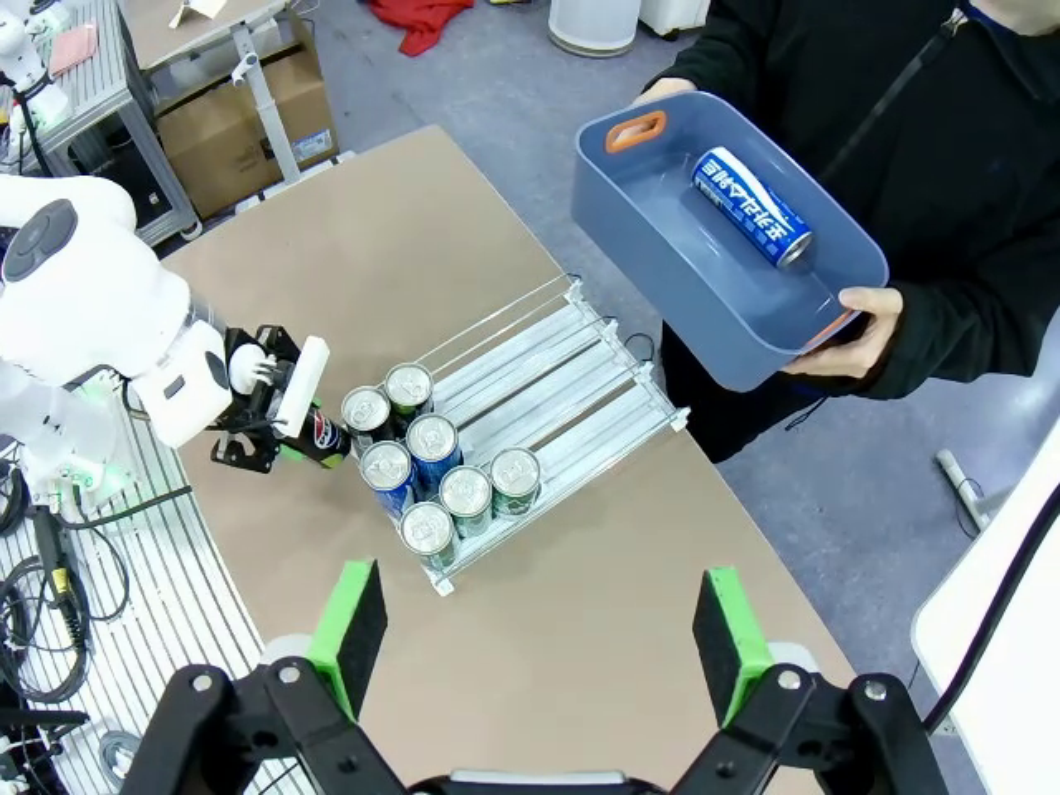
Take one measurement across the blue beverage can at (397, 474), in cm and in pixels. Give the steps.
True span ≈ 4.6 cm
Edge pixels: (373, 490), (412, 465)
Span in pixels = √((412 - 373)² + (490 - 465)²) = 46 px
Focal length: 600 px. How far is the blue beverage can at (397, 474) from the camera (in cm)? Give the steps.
Distance = focal length × true span / span in pixels = 600 × 4.6 / 46 = 60.0 cm
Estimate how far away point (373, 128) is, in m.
2.088
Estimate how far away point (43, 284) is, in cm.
27.3
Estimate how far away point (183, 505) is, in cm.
81.5
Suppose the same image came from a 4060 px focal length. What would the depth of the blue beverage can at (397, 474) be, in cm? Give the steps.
Distance = focal length × true span / span in pixels = 4060 × 4.6 / 46 = 406.0 cm
